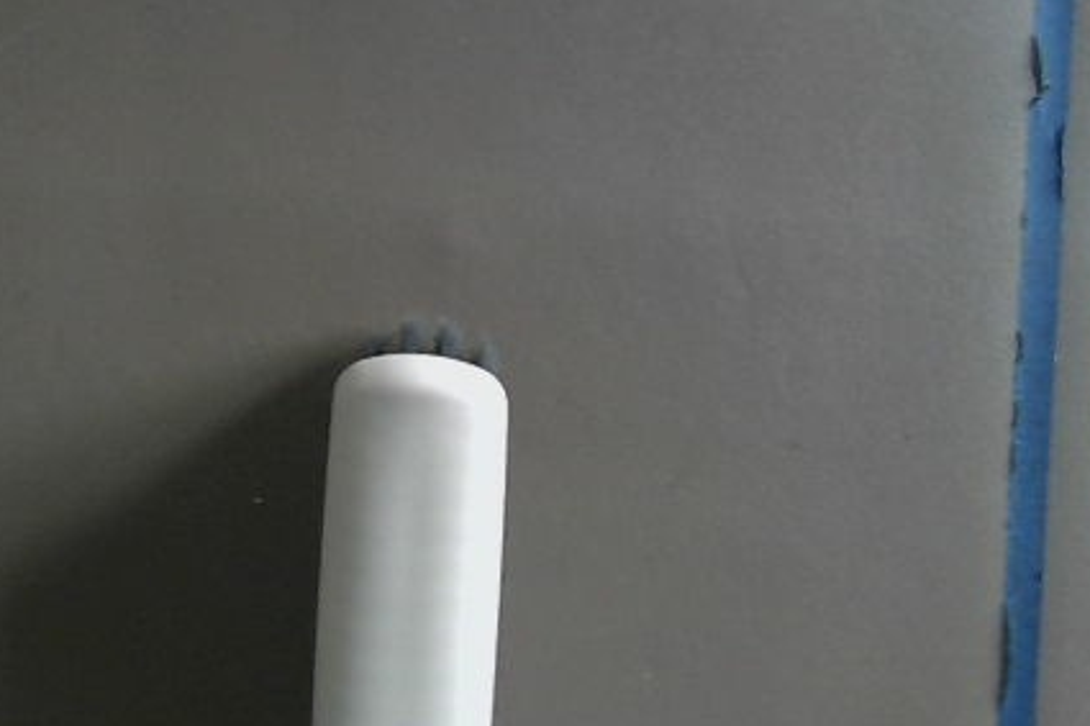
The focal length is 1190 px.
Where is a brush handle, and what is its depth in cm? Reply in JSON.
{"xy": [419, 419], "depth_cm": 26.4}
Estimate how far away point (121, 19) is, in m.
0.314
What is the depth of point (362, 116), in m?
0.314
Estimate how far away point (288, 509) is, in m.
0.319
